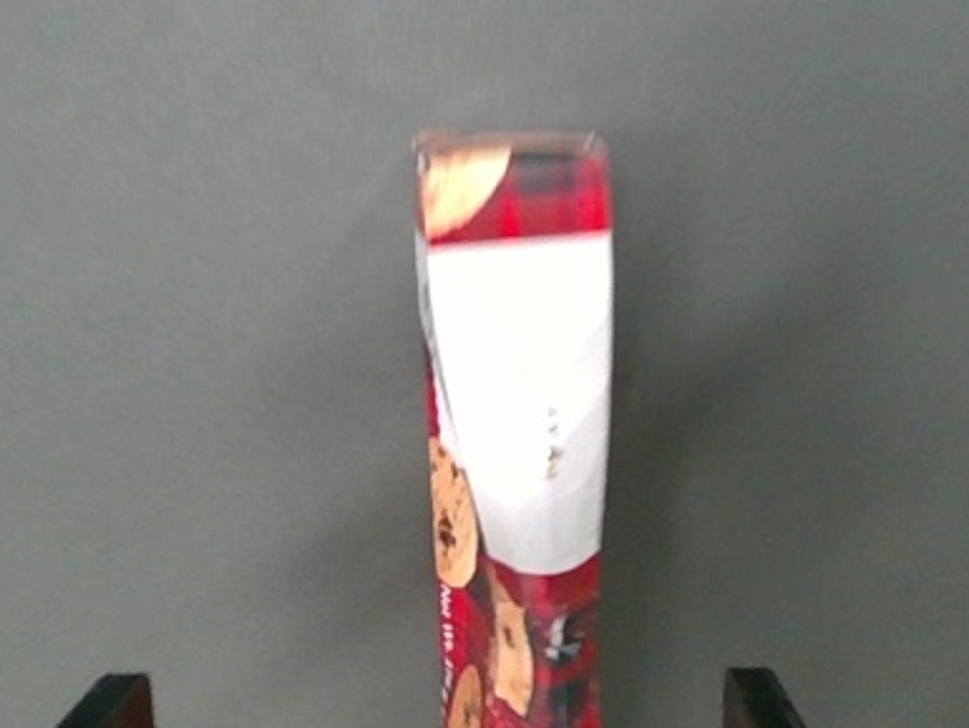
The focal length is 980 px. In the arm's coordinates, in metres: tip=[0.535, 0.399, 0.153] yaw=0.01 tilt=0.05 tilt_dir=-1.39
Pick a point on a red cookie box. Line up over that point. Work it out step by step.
Red cookie box: at (519, 525)
Where the gripper would land: (449, 495)
Offset right in the picture: about 0.017 m
Offset up in the picture: about -0.001 m
Picture right, in the arm's axes = (cos(yaw), sin(yaw)) = (cos(0.01), sin(0.01)) = (1.000, 0.010)
Picture up, in the arm's axes = (-sin(yaw), cos(yaw)) = (-0.010, 1.000)
Move = offset right * picture right + offset up * picture up = 0.017 * (1.000, 0.010) + (-0.001) * (-0.010, 1.000) = (0.017, -0.001) m
Target = tip + move = (0.535, 0.399) + (0.017, -0.001) = (0.552, 0.398) m
Length of the move = sqrt(0.017^2 + (-0.001)^2) = 0.017 m
Lined up before the move (within 0.02 m)? 0.017 < 0.02, so yes
